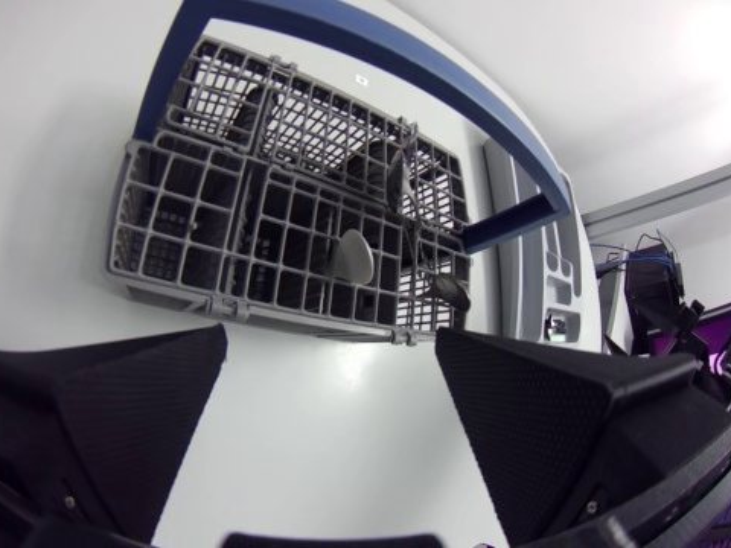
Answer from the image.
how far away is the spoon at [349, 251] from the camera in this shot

16.9 cm, roughly.

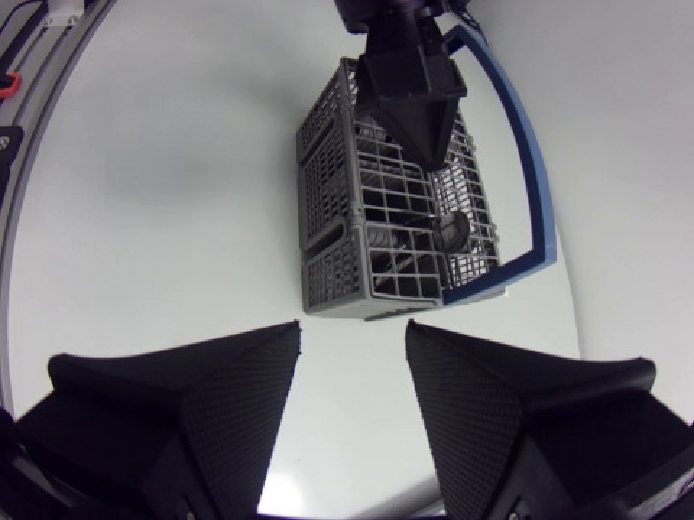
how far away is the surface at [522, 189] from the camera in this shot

57.5 cm, roughly.

